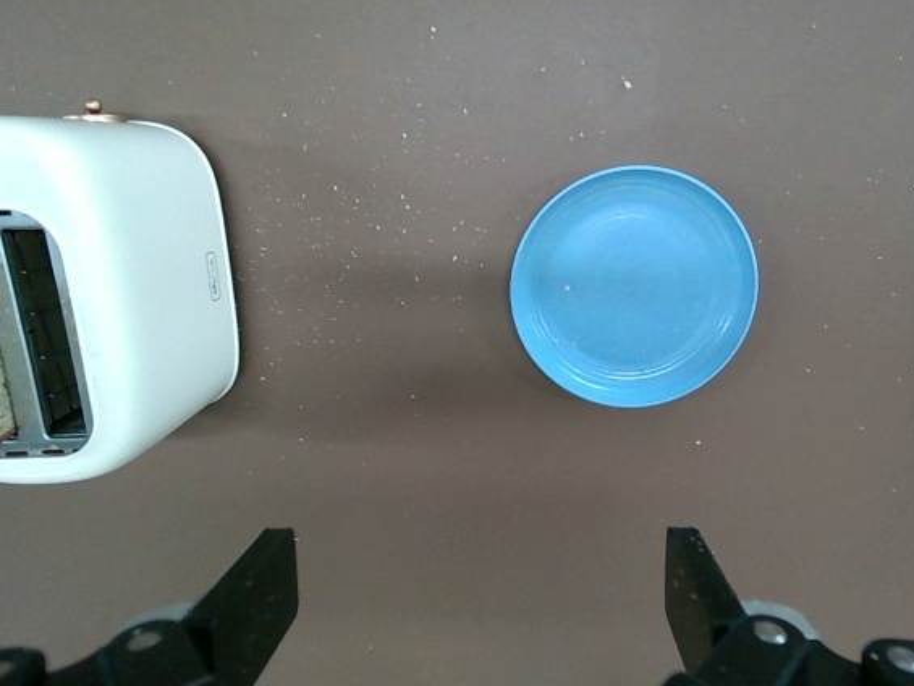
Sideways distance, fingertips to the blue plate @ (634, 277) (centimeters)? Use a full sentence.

The lateral move that lines the hand up with the blue plate @ (634, 277) is 10.2 centimeters right.

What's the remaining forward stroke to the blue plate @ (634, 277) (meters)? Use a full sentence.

To be level with the blue plate @ (634, 277), the gripper must still advance 0.358 meters.

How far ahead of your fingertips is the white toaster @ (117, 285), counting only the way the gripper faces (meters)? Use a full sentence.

The forward offset of the white toaster @ (117, 285) from the gripper's fingertips along the gripper's pointing direction is 0.208 meters.

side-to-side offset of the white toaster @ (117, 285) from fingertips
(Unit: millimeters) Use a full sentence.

For the fingers to line up with the white toaster @ (117, 285), the hand should shift 230 millimeters left.

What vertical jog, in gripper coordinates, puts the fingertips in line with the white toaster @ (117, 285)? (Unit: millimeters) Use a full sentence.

The TCP, moving up or down in gripper coordinates to center on the white toaster @ (117, 285), needs to go 55 millimeters up.

